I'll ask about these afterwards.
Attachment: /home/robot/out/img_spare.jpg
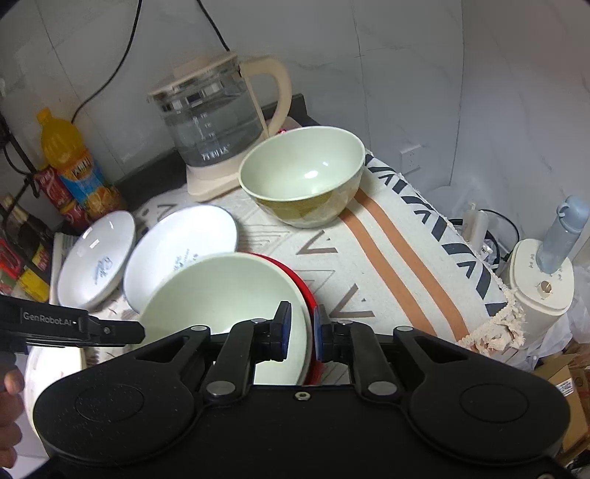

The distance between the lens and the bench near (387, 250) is 11.1 inches.
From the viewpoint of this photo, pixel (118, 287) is 13.2 inches away.
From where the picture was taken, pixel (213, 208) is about 13.6 inches away.
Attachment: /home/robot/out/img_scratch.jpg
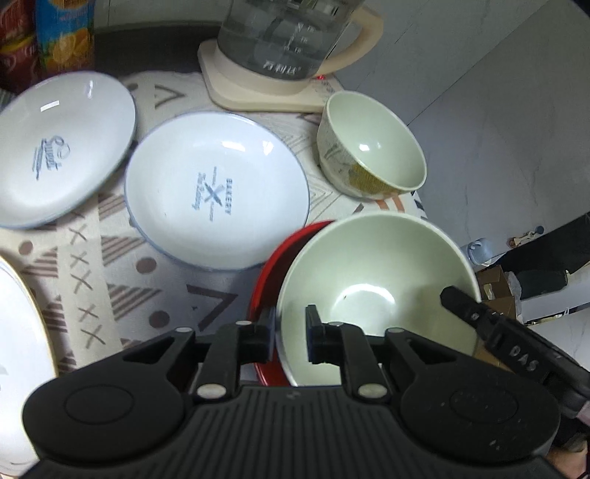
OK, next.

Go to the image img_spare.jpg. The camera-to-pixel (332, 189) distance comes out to 10.0 inches.
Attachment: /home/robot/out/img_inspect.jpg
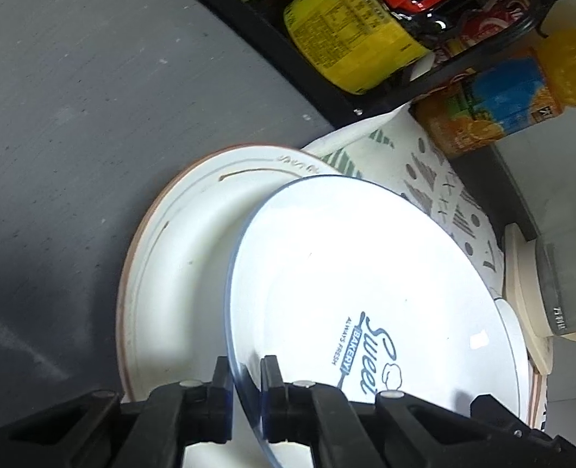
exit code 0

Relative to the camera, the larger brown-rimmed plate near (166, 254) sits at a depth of 6.1 inches.
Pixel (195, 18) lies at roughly 10.1 inches from the camera.
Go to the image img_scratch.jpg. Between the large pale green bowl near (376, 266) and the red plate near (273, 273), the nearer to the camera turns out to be the red plate.
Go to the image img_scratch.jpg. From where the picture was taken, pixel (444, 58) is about 21.4 inches away.
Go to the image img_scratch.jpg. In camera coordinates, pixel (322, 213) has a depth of 11.7 inches.
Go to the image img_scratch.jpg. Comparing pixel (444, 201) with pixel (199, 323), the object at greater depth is pixel (444, 201).
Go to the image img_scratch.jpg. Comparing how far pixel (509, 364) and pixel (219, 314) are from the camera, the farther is pixel (219, 314).
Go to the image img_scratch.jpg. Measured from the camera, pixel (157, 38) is 10.7 inches away.
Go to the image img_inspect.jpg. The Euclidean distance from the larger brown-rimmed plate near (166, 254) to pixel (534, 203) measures 22.5 inches.
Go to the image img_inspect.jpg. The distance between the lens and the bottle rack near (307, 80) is 11.4 inches.
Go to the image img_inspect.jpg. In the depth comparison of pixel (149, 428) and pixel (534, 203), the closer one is pixel (149, 428).
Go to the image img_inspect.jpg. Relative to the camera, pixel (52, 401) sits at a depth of 5.4 inches.
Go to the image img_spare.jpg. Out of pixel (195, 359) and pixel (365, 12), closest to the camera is pixel (195, 359).
